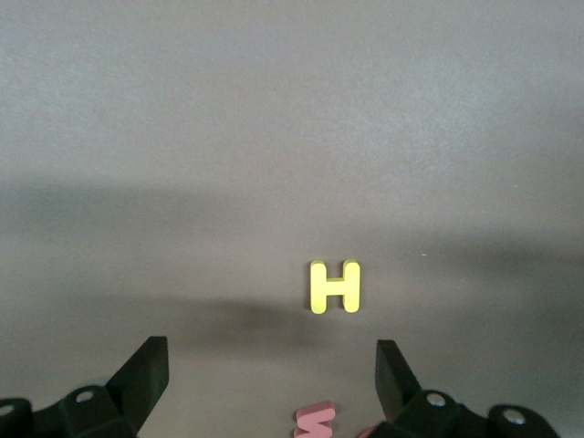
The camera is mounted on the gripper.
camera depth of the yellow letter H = 21cm
